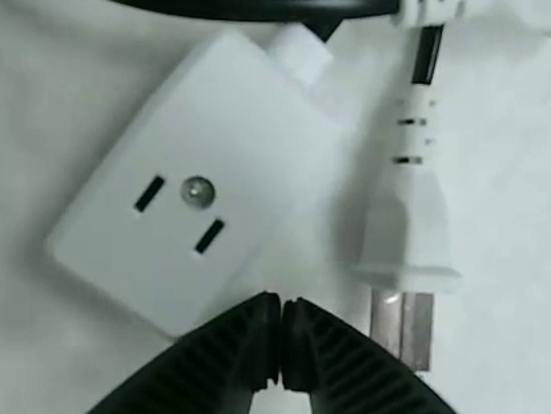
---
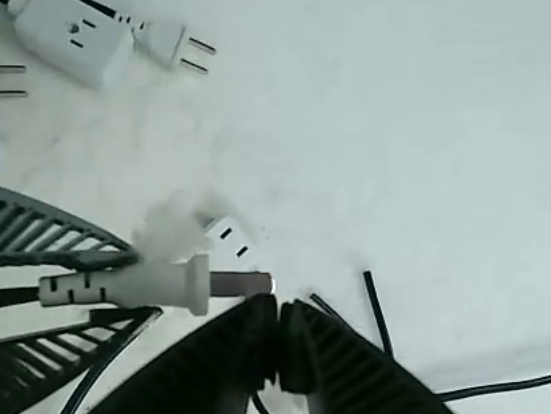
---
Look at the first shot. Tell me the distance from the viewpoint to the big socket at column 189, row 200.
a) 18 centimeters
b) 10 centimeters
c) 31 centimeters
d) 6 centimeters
b)

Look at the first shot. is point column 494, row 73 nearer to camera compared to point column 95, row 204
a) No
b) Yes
a)

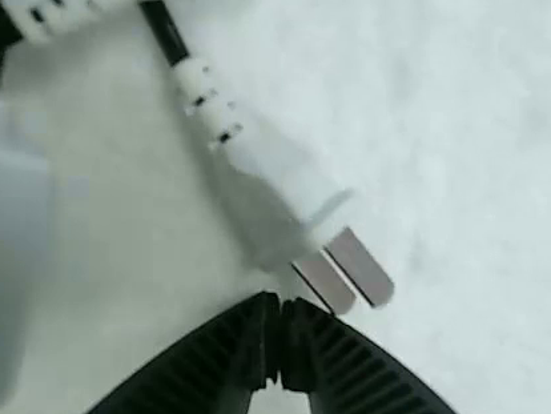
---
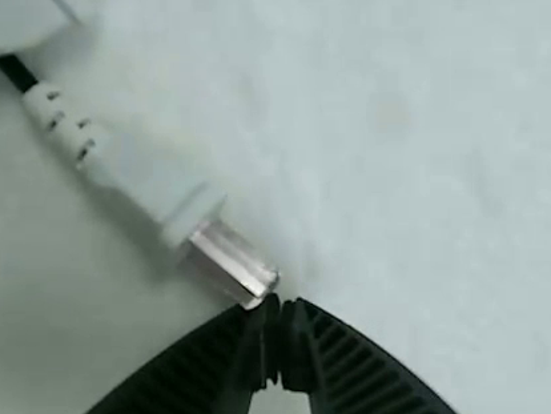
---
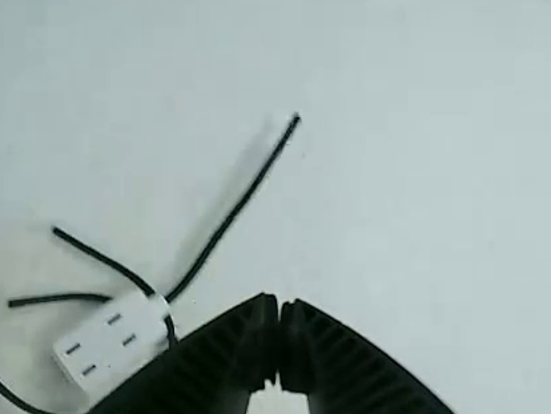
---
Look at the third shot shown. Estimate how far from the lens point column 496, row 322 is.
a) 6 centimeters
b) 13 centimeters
b)

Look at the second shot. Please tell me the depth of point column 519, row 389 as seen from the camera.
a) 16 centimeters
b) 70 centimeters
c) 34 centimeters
c)

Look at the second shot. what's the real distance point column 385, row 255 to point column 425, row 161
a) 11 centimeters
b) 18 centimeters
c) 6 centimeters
c)

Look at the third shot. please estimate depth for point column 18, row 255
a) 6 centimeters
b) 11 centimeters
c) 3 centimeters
b)

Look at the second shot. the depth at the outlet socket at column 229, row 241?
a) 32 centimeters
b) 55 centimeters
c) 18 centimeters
a)

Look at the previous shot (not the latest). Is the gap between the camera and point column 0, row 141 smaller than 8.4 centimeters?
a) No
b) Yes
a)

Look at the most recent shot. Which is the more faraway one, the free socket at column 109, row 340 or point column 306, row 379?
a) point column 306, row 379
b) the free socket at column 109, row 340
b)

